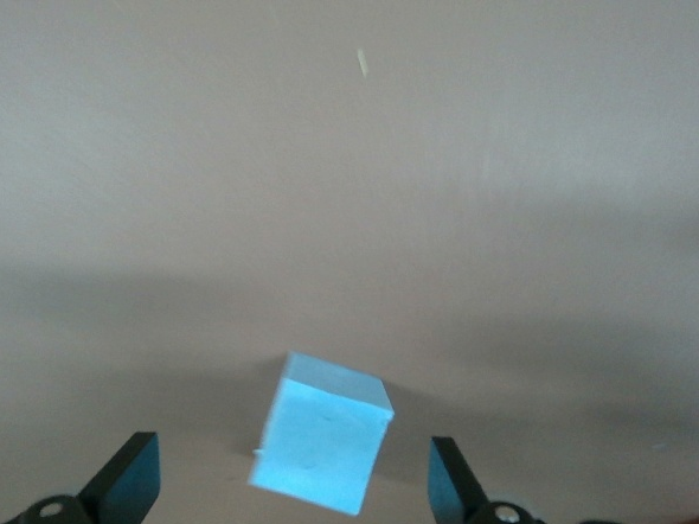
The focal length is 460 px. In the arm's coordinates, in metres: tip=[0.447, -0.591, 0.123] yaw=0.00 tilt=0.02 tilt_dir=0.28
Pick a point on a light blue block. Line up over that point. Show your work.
Light blue block: pixel (332, 414)
Spot straight below the gripper: (301, 401)
Gap right in the image ≈ 0.016 m
Gap up in the image ≈ -0.007 m
Image right, in the arm's axes = (cos(yaw), sin(yaw)) = (cos(0.00), sin(0.00)) = (1.000, 0.000)
Image up, in the arm's axes = (-sin(yaw), cos(yaw)) = (0.000, 1.000)
Move = gap right × image right + gap up × image up = 0.016 × (1.000, 0.000) + (-0.007) × (0.000, 1.000) = (0.016, -0.007) m
Goal = tip + move = (0.447, -0.591) + (0.016, -0.007) = (0.463, -0.598) m
Distance to move = √(0.016² + (-0.007)²) = 0.017 m
Lined up before moving (within 0.02 m)? 0.017 < 0.02, so yes
